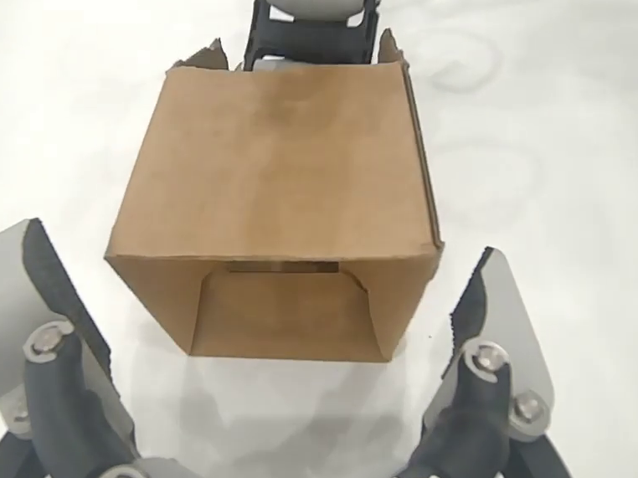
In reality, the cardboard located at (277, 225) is 82 millimeters wide.
